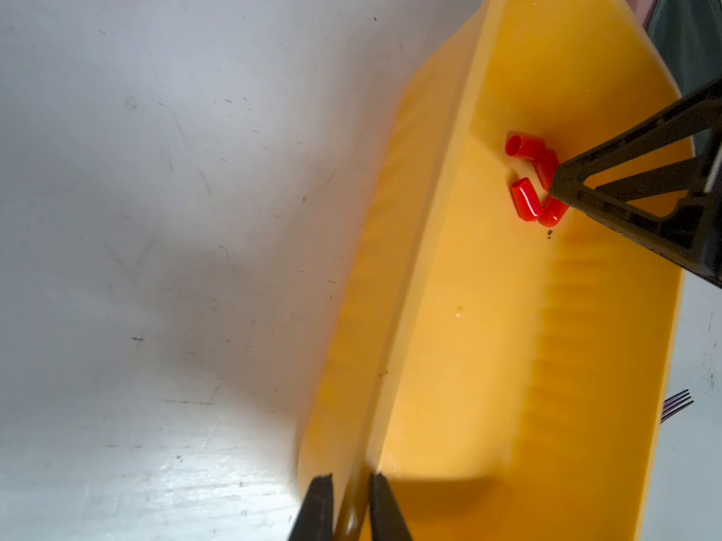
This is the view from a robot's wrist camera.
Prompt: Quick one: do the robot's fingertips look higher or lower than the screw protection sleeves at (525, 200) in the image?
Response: Lower.

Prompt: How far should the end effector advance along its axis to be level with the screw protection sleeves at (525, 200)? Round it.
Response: 13 cm.

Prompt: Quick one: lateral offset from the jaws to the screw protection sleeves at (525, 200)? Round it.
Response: 10 cm to the right.

